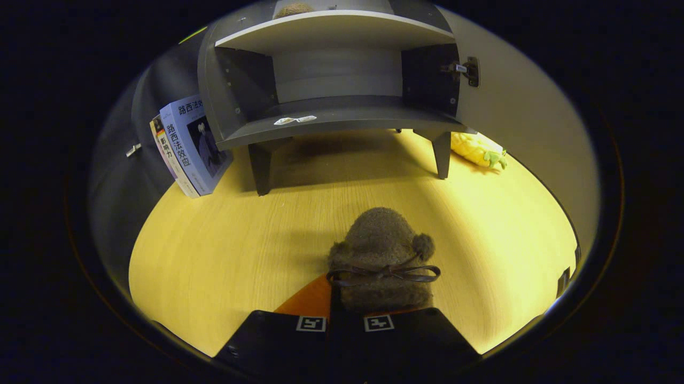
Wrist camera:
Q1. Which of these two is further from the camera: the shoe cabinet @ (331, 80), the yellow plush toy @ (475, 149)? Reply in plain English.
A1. The farther one is the shoe cabinet.

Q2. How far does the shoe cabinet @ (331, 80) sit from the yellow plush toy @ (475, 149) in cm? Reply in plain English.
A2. Roughly 41.0 cm in a straight line.

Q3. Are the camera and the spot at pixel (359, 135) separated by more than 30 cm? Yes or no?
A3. yes

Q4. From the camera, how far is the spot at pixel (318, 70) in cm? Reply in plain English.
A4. It's 33.2 cm away.

